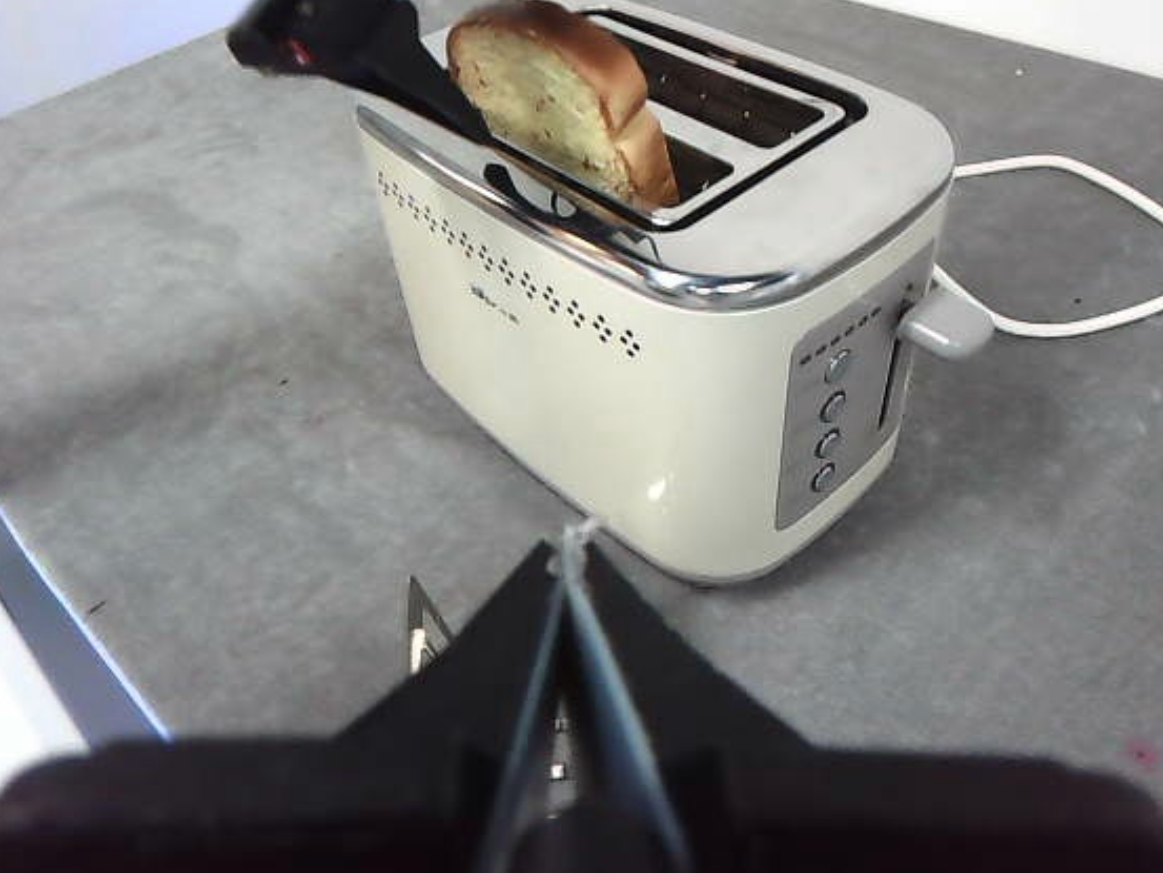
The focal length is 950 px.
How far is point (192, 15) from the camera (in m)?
1.47
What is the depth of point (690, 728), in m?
0.08
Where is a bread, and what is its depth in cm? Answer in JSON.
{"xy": [554, 85], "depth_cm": 32.9}
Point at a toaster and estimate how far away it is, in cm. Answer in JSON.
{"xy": [695, 364], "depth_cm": 32.1}
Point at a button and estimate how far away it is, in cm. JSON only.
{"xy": [840, 360], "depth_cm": 34.5}
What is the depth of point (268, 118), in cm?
78.6
